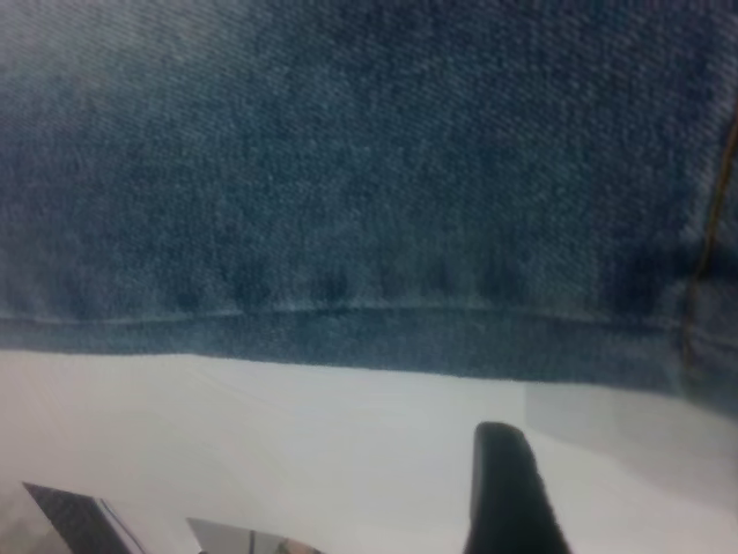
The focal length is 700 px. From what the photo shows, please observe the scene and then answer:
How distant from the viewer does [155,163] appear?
128mm

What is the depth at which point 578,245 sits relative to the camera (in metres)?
0.106

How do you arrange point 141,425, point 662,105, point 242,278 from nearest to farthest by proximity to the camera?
1. point 662,105
2. point 242,278
3. point 141,425

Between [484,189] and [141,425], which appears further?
[141,425]

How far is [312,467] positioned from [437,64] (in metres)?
0.108

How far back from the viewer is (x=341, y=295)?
12.6 cm

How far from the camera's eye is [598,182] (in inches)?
4.01

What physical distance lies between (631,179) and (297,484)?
117 mm

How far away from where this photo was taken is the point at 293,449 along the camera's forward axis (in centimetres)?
17.3

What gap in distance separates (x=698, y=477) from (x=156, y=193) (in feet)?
0.362

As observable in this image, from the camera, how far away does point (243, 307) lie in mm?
133

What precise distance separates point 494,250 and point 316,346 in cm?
4.0

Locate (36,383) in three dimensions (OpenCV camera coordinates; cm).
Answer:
(-9.9, 3.2, 21.0)

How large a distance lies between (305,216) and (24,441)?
0.166 m

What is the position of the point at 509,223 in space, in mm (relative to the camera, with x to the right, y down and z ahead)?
(22, -8, 109)

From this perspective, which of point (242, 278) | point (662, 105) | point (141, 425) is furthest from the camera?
point (141, 425)

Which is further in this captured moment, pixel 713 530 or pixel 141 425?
pixel 141 425

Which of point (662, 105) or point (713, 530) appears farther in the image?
point (713, 530)

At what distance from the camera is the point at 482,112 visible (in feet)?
0.339

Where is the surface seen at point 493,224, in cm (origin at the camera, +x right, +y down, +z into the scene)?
(1.9, -0.8, 11.0)

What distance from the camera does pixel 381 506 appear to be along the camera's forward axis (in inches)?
6.64

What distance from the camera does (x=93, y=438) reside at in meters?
0.213

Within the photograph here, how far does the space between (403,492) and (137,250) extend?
0.264 feet
